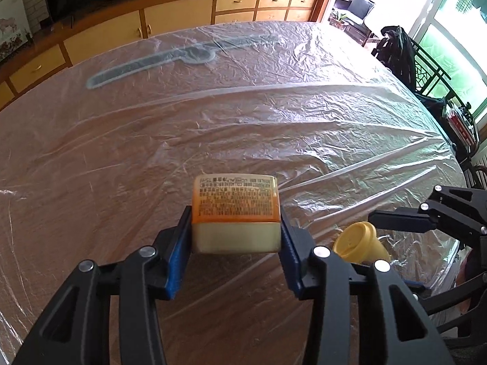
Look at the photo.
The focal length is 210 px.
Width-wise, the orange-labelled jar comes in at 3.9 centimetres.
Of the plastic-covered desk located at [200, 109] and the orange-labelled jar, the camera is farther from the plastic-covered desk.
